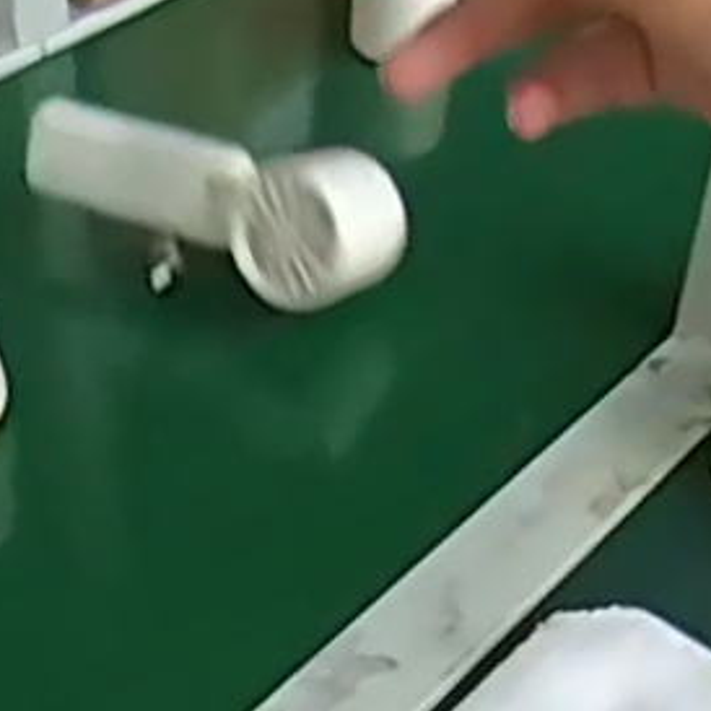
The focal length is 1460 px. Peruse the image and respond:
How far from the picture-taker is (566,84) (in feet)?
1.10

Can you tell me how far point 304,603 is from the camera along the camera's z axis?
2.071ft

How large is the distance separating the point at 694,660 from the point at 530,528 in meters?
0.08

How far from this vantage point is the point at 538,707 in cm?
45.1

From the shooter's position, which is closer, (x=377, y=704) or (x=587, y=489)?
(x=377, y=704)

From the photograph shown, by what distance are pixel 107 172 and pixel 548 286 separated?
194 millimetres

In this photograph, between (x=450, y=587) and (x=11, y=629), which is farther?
(x=11, y=629)

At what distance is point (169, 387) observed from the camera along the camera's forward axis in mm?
664

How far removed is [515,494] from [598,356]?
93 mm

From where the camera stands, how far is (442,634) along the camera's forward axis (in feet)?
1.59

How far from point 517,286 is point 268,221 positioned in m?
0.11

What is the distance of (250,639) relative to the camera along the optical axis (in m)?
0.63

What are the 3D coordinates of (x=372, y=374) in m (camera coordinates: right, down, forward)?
(0.007, 0.009, 0.648)

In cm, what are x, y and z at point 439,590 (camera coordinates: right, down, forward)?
(2.9, 8.1, 50.1)

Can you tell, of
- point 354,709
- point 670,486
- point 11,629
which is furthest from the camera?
point 11,629

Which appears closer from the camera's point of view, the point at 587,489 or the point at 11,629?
the point at 587,489

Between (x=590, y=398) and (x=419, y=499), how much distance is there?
84 mm

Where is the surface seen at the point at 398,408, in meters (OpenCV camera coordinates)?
(0.018, 0.023, 0.641)

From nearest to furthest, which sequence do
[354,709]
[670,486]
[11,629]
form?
[354,709], [670,486], [11,629]

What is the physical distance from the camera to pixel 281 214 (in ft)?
1.93

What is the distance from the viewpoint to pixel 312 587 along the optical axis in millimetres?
631

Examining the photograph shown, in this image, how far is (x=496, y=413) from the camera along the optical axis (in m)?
0.63

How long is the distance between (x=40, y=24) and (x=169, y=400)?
0.871ft
